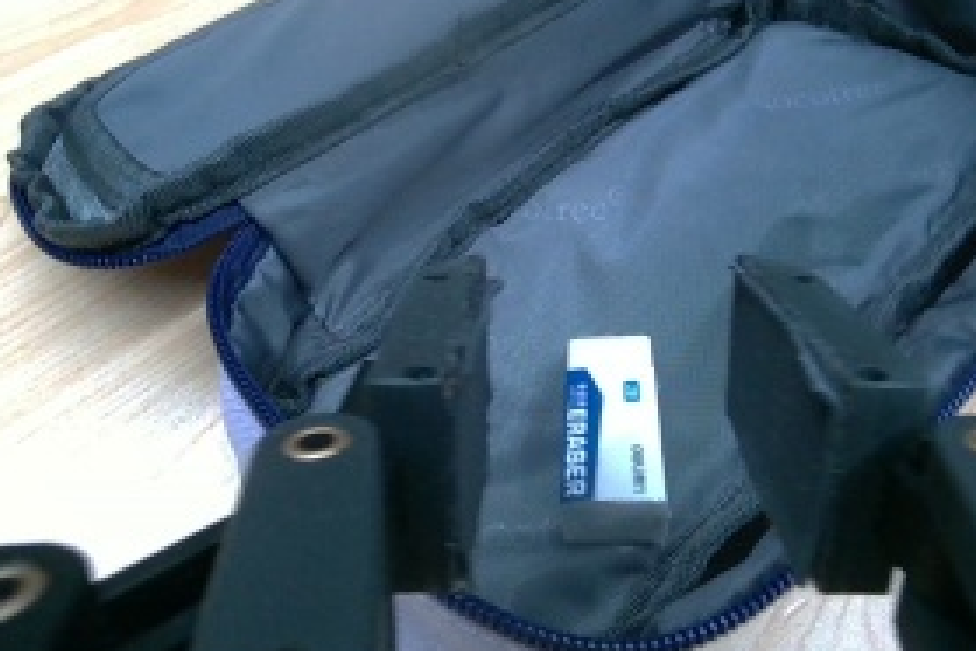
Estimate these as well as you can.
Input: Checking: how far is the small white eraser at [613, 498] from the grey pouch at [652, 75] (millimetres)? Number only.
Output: 134
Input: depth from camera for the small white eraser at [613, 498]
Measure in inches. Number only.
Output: 5.2
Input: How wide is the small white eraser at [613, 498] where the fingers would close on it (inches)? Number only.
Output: 0.7
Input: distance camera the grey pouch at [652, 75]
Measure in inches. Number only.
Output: 8.7
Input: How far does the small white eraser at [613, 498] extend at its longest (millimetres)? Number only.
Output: 40
